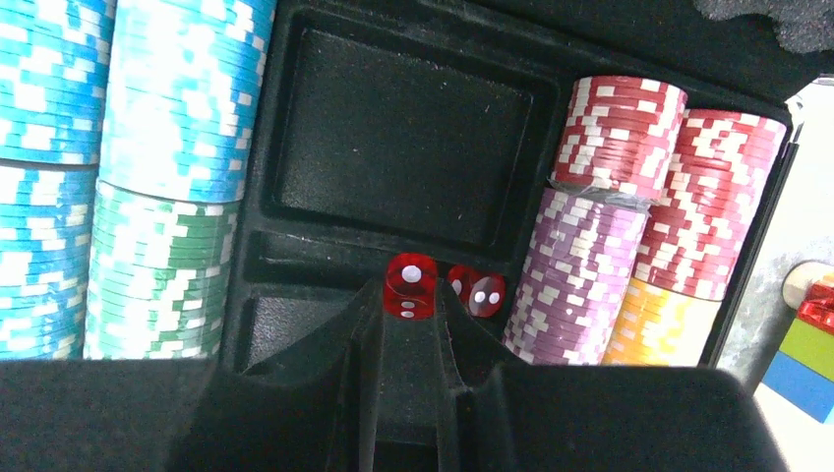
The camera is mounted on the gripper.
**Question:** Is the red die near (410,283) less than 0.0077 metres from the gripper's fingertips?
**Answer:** no

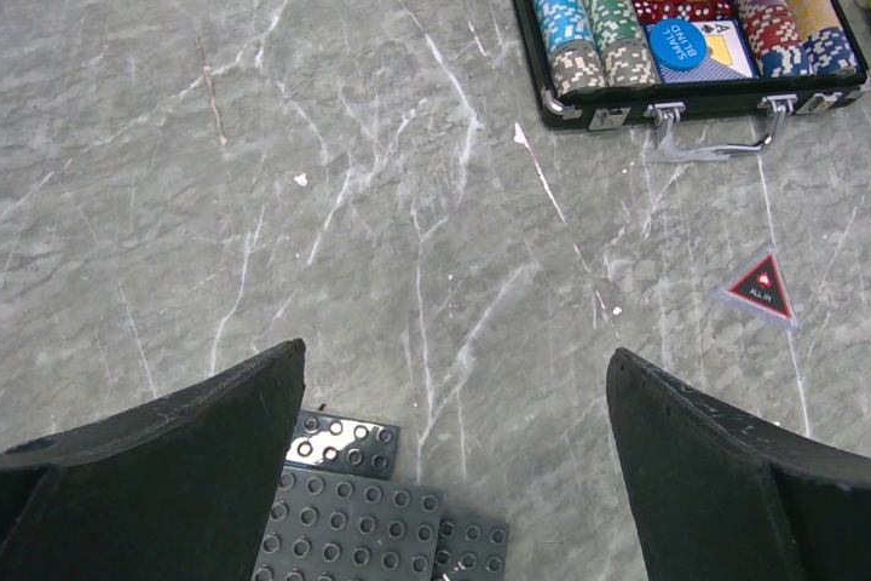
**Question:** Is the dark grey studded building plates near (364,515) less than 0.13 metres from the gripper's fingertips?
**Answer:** no

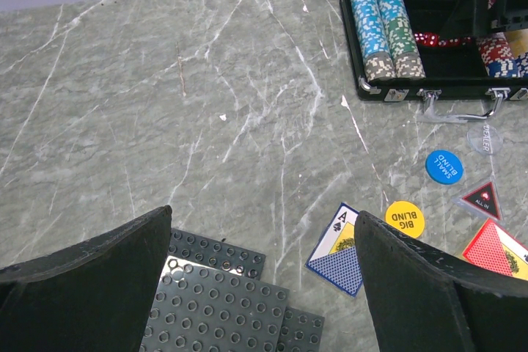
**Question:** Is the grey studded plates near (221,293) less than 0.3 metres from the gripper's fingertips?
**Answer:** yes

